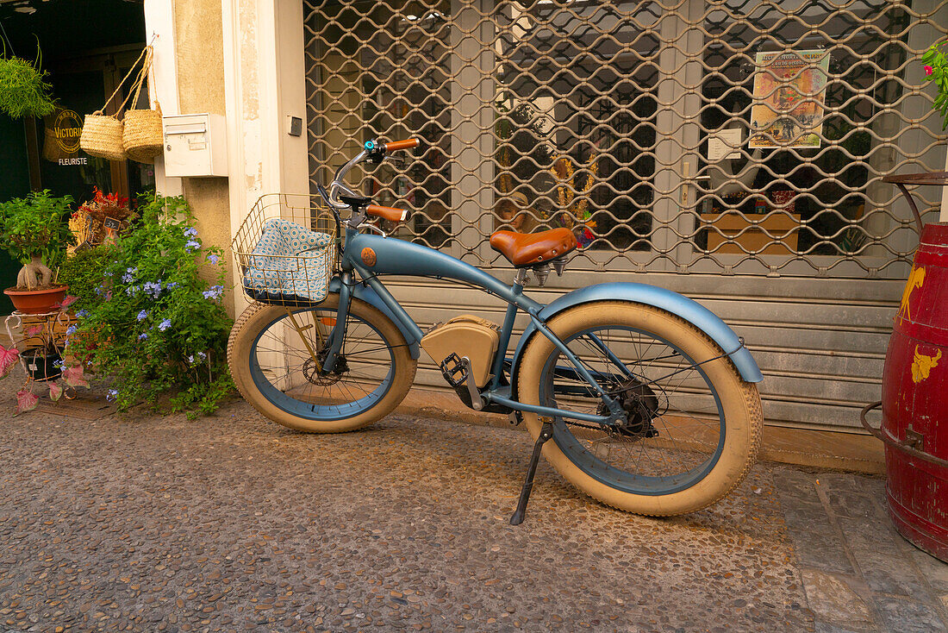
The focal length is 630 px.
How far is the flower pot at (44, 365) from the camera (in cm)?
409.0
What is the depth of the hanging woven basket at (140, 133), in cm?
415.6
